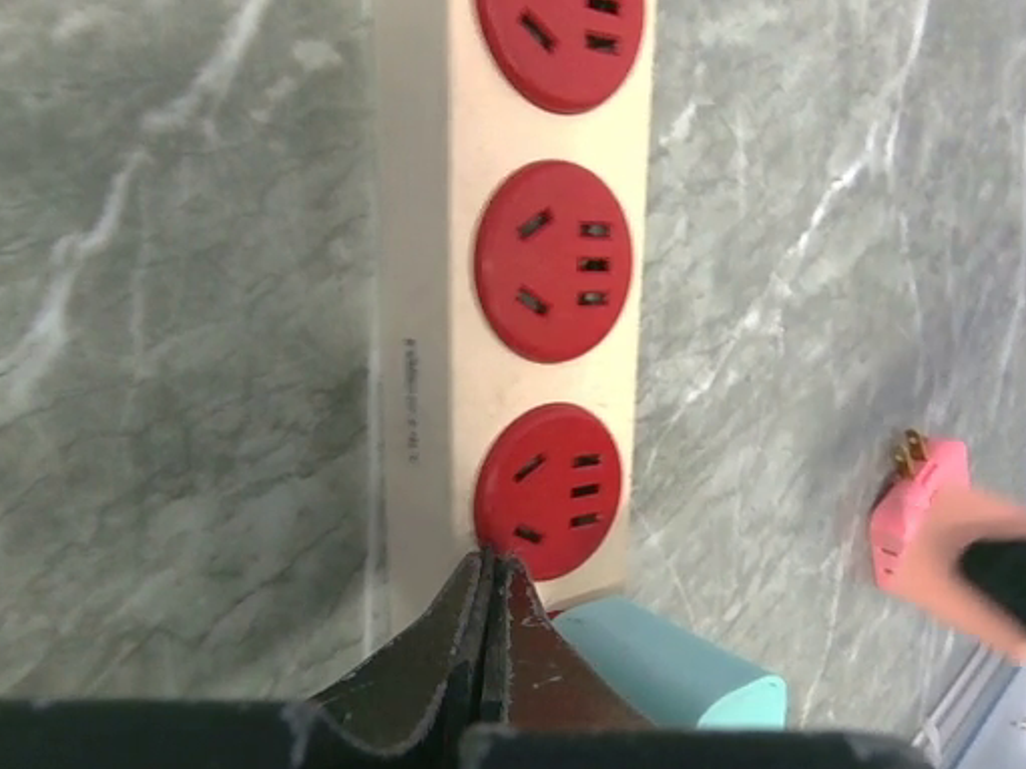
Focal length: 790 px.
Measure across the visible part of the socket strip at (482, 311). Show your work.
Physical size ≈ 5.3 cm
Endpoints: (380, 311), (639, 311)
Apparent size = 639 - 380 = 259 px
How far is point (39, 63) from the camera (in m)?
0.113
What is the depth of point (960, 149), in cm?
32.6
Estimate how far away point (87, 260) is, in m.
0.123
